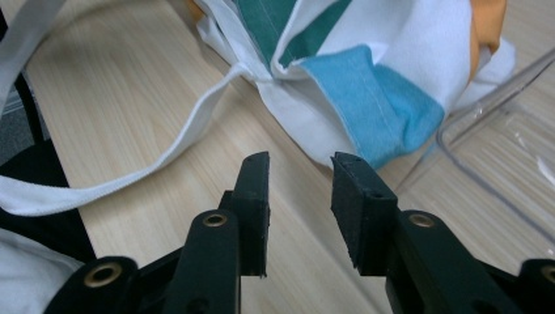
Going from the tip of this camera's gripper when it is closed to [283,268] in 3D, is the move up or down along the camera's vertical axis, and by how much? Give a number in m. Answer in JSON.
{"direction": "down", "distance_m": 0.054}

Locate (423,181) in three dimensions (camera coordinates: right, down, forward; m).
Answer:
(0.097, 0.015, 0.187)

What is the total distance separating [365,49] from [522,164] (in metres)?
0.138

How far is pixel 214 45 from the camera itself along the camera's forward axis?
241 mm

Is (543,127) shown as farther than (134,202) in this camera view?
Yes

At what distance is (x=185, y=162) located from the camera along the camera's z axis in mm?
196

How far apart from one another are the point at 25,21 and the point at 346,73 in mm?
298

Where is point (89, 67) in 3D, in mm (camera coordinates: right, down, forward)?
(-164, -80, 247)

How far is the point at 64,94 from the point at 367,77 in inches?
9.26

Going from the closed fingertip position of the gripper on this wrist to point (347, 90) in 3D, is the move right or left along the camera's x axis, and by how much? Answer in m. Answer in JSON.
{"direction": "right", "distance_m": 0.029}

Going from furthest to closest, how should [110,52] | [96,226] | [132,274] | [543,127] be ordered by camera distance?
[110,52] → [543,127] → [96,226] → [132,274]

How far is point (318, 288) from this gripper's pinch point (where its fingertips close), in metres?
0.077

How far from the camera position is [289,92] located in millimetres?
208

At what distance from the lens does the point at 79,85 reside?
236 millimetres

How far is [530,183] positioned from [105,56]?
1.133 feet

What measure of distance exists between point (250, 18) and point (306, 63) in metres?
0.116

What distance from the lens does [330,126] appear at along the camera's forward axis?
0.596 feet

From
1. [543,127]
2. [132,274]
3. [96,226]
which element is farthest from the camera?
[543,127]

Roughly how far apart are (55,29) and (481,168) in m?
0.387

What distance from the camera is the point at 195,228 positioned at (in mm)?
68

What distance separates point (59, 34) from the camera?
0.271 meters

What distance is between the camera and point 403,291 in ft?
0.227

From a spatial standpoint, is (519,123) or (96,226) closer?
(96,226)

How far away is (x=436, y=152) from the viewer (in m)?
0.199

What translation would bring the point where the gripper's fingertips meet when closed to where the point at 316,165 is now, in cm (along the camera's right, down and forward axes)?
(1.8, -0.3, 8.2)

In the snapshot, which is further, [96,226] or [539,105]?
[539,105]

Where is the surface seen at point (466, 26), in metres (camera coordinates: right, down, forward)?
(0.103, -0.071, 0.153)
